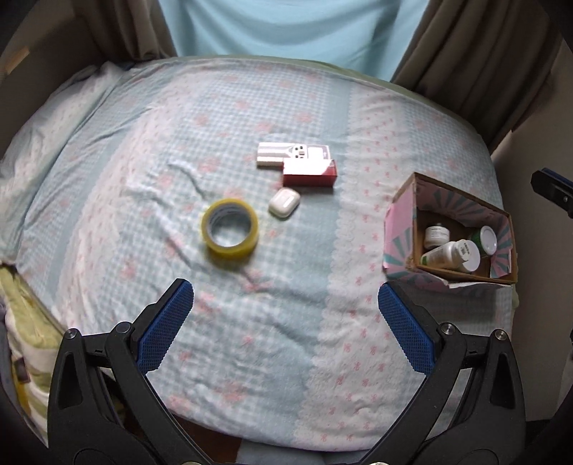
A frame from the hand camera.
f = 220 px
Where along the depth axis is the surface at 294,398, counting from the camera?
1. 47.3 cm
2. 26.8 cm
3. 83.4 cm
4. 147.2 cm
2
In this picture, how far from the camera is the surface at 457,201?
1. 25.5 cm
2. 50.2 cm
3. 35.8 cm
3
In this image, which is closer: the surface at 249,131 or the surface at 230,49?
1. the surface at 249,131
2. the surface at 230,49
1
